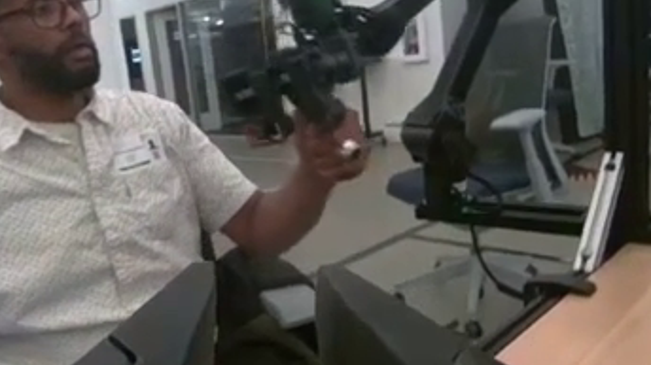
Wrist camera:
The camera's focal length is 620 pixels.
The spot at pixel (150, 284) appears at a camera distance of 79.3 centimetres.
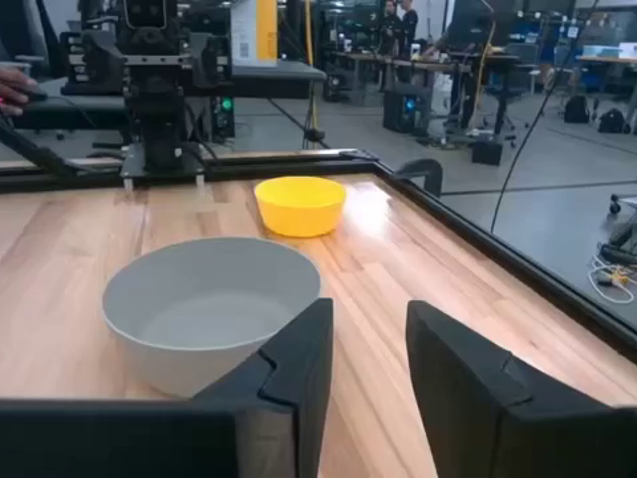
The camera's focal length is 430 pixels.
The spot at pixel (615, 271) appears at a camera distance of 218.9 centimetres.
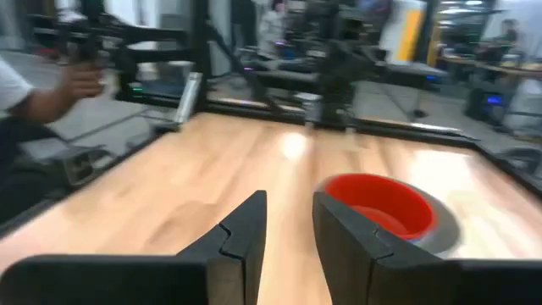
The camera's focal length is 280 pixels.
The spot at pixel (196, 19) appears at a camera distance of 69.2 centimetres.
